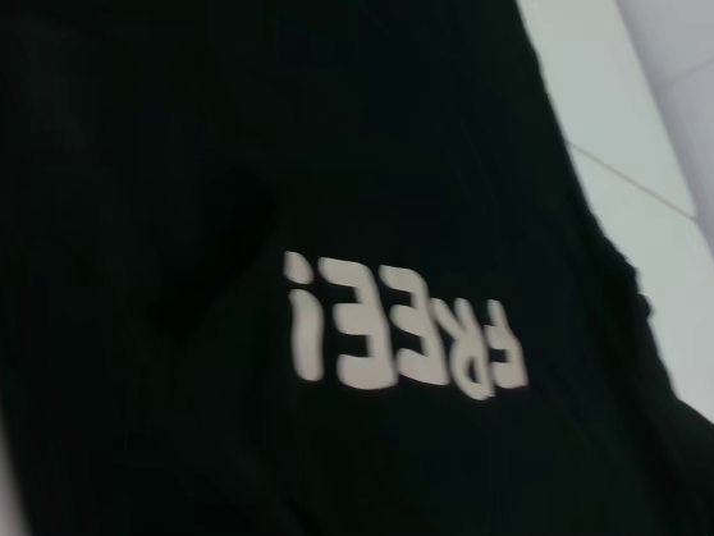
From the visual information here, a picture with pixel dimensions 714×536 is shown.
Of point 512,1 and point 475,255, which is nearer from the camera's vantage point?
point 475,255

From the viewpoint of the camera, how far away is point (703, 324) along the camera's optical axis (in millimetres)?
714

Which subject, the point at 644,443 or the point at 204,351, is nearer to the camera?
the point at 204,351

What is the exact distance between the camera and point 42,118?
0.704 ft

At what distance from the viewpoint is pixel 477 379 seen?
359 mm

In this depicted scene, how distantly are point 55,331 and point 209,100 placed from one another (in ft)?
0.40

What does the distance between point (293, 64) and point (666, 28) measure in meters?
0.73

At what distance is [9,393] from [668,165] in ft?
2.62

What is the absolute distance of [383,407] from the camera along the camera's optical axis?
294mm

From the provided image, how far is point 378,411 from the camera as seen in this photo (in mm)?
291

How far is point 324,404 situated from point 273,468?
38mm

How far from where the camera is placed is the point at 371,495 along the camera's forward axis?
267 mm

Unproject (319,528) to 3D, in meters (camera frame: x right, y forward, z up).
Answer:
(-0.012, 0.241, -0.081)

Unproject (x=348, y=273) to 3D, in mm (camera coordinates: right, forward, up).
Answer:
(-3, 313, -2)

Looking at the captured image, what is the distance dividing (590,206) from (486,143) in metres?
0.13

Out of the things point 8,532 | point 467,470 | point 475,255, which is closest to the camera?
point 8,532

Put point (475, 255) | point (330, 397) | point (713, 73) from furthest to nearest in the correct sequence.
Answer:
point (713, 73)
point (475, 255)
point (330, 397)

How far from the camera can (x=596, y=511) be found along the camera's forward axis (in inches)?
15.63

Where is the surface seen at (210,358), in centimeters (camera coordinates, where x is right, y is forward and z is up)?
(-4.3, 22.8, -2.7)

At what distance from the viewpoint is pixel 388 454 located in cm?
28.5

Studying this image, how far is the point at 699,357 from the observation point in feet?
2.17

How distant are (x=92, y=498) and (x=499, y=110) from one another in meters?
0.39
